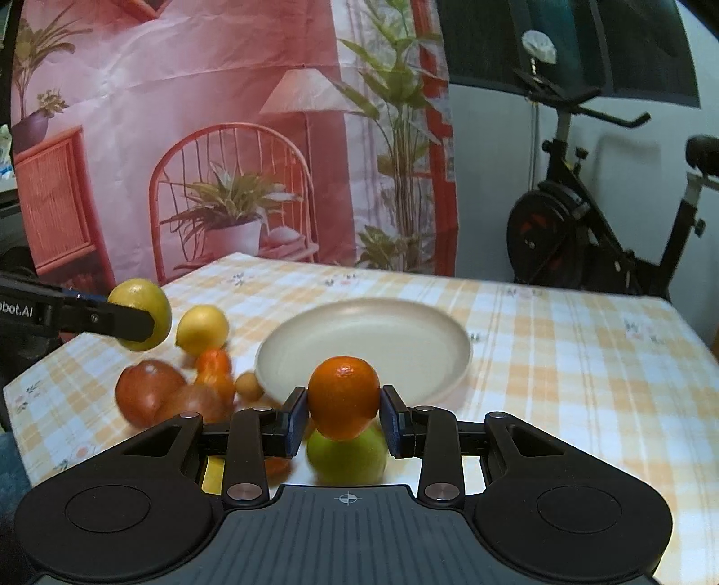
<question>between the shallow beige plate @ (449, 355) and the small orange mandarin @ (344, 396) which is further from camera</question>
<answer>shallow beige plate</answer>
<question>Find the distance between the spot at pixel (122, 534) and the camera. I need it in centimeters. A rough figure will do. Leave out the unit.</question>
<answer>4</answer>
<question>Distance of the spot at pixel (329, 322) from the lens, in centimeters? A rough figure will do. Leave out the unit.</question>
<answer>37</answer>
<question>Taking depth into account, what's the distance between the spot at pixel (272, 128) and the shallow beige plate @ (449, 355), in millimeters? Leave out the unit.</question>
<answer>687</answer>
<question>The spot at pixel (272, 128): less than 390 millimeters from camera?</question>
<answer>Nope</answer>
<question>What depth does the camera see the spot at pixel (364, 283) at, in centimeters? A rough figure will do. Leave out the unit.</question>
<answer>51</answer>
